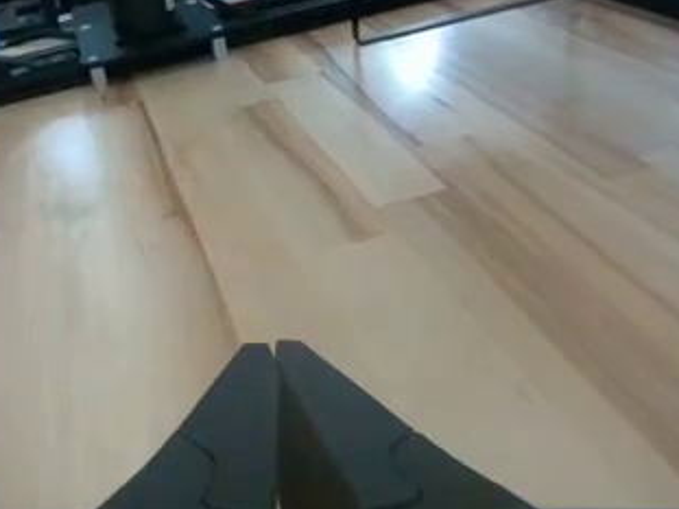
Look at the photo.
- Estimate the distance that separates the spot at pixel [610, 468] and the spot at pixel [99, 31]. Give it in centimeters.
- around 55.2 cm
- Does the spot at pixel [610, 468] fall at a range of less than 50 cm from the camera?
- yes
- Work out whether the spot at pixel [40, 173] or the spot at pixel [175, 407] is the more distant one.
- the spot at pixel [40, 173]
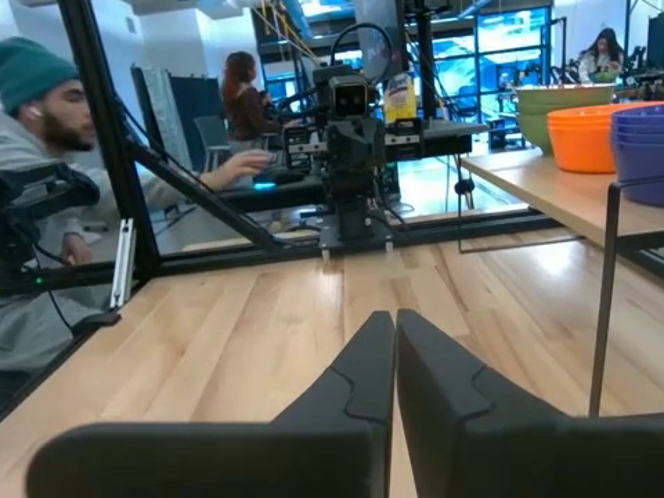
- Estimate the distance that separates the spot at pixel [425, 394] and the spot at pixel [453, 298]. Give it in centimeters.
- around 50.1 cm
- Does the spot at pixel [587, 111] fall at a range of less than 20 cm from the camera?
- no
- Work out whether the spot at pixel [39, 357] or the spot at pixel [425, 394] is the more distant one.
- the spot at pixel [39, 357]
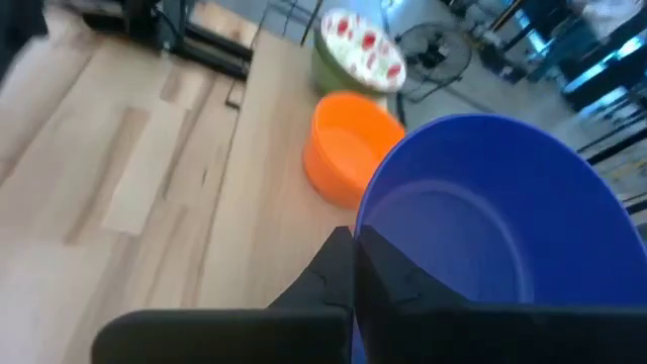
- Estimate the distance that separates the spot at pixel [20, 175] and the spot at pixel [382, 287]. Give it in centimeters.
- around 42.7 cm
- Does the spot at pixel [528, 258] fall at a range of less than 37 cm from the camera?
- yes
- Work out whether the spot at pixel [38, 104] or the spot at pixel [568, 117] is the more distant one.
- the spot at pixel [568, 117]
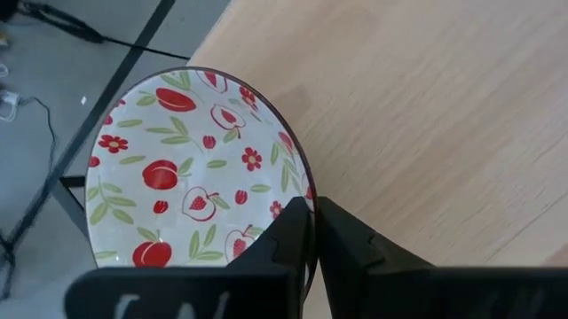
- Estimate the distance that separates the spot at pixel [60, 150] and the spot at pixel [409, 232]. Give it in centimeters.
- around 196.3 cm
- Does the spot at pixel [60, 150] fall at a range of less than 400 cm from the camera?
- yes
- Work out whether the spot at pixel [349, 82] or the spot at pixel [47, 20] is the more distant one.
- the spot at pixel [47, 20]
